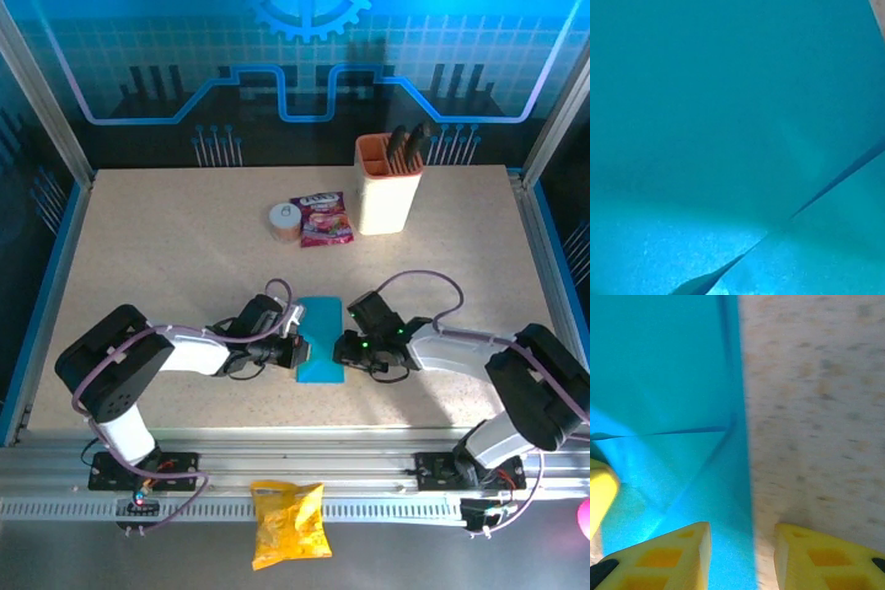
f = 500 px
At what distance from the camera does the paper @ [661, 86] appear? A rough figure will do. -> 10 cm
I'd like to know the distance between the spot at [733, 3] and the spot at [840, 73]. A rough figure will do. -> 3 cm
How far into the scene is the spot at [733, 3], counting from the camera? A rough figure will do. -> 11 cm
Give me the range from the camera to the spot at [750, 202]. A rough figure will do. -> 10 cm
